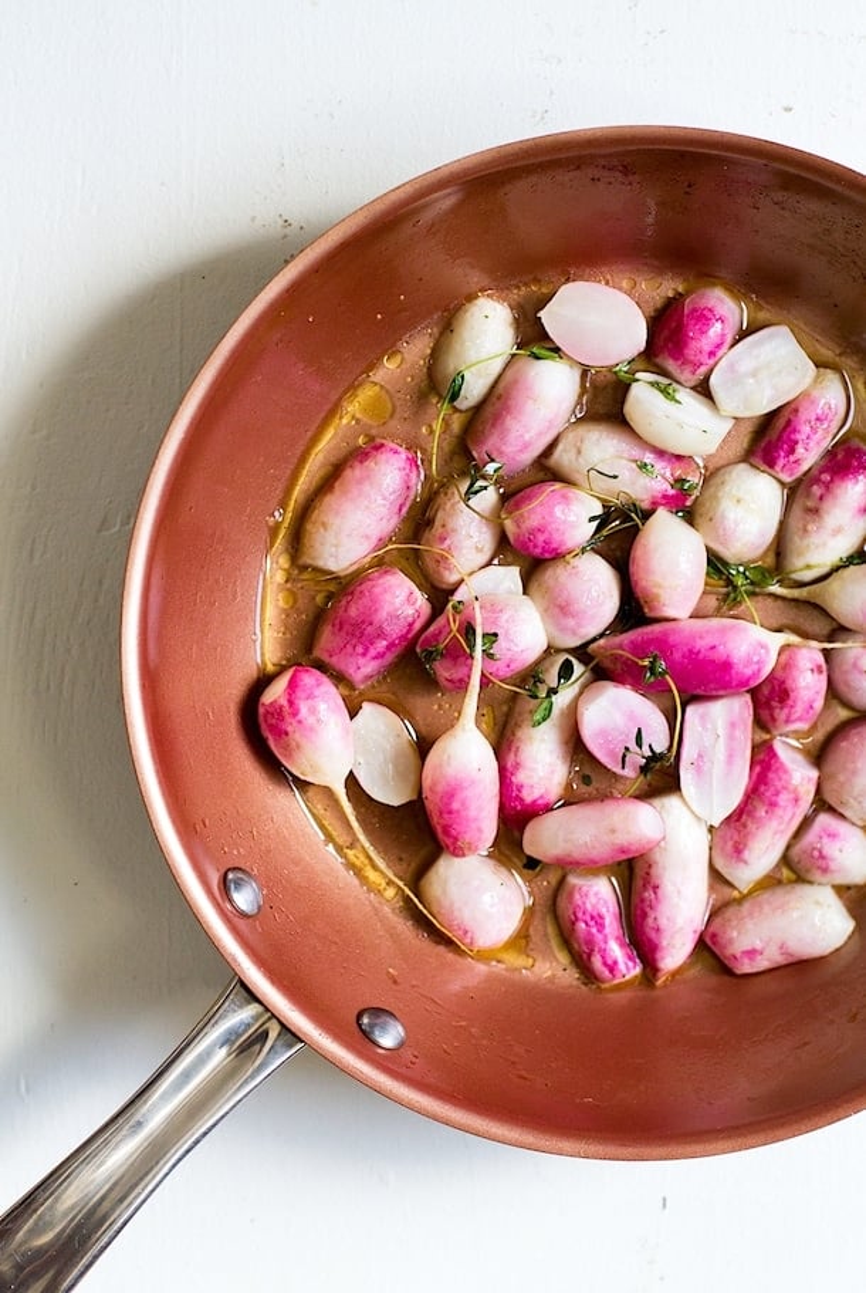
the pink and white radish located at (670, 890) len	4.8cm.
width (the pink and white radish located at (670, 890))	2.0cm.
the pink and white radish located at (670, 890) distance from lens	50.8cm.
